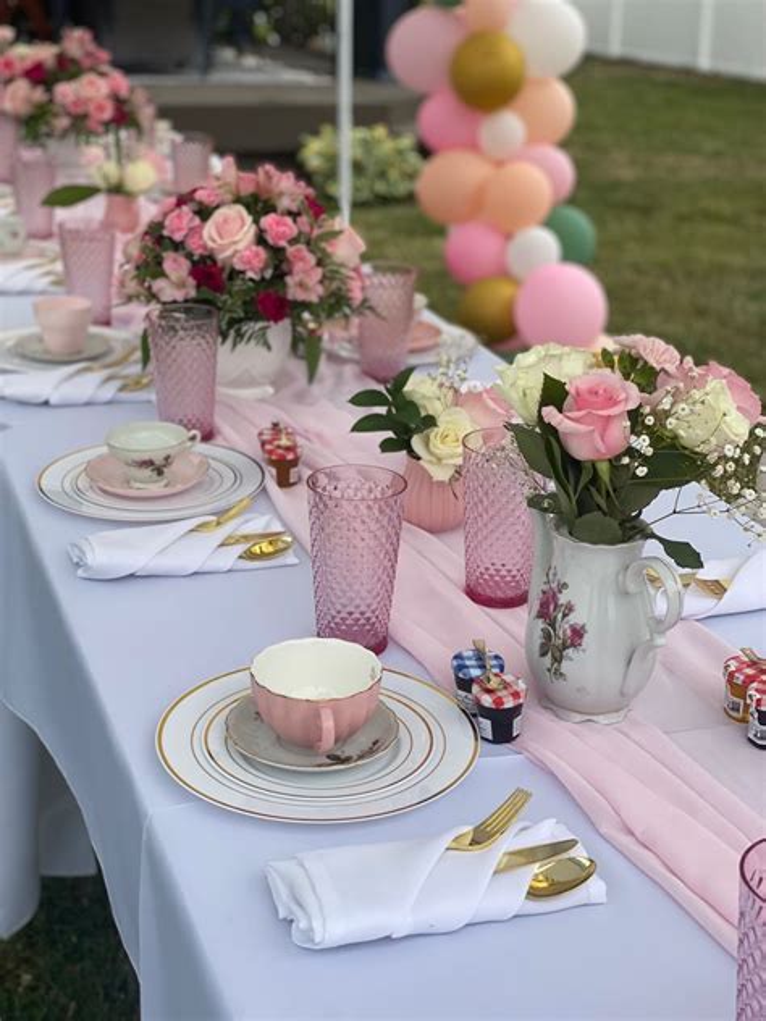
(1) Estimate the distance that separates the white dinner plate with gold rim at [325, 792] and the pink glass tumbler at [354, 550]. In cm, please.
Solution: 29.9cm
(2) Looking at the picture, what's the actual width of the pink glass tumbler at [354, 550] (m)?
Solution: 0.076m
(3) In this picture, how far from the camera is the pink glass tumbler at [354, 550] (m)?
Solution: 2.068m
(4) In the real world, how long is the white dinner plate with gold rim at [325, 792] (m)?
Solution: 0.249m
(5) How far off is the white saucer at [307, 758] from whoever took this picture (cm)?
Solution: 186.1cm
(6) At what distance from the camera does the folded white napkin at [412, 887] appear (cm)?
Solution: 168.8cm
